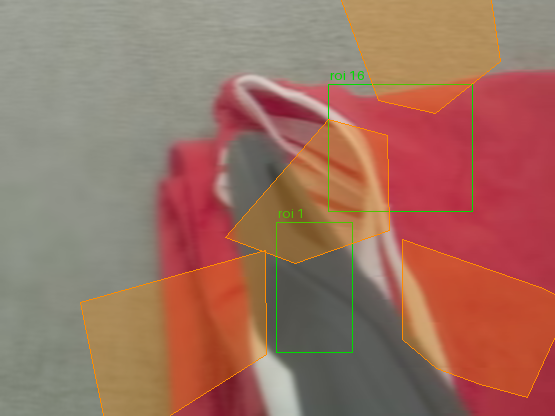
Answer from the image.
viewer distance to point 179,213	18.8 centimeters
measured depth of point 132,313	18.2 centimeters
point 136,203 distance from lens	20.6 centimeters
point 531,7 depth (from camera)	33.6 centimeters
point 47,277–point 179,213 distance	4.0 centimeters
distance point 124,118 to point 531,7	20.1 centimeters
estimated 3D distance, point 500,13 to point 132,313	22.8 centimeters
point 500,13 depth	32.8 centimeters
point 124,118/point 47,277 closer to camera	point 47,277
